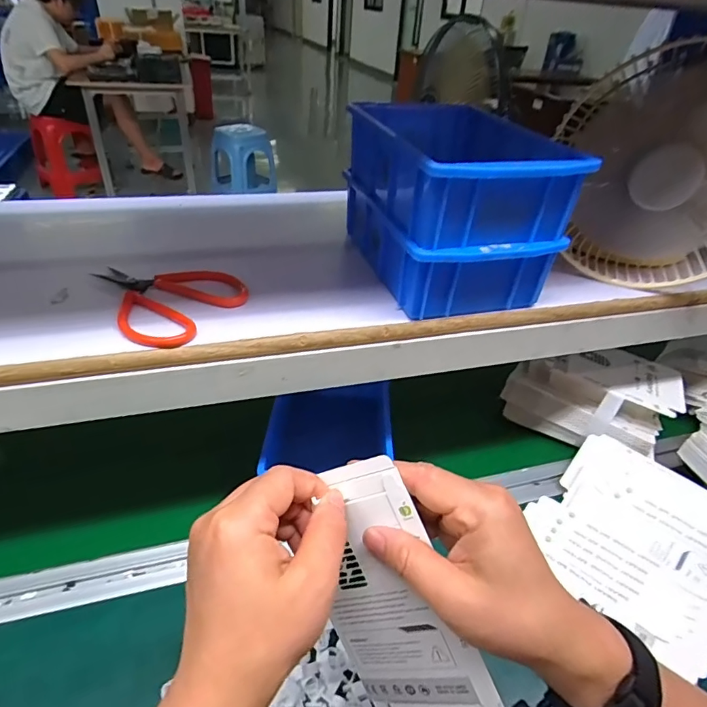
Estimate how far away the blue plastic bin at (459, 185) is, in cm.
39.8
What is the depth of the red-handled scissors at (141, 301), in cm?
37.5
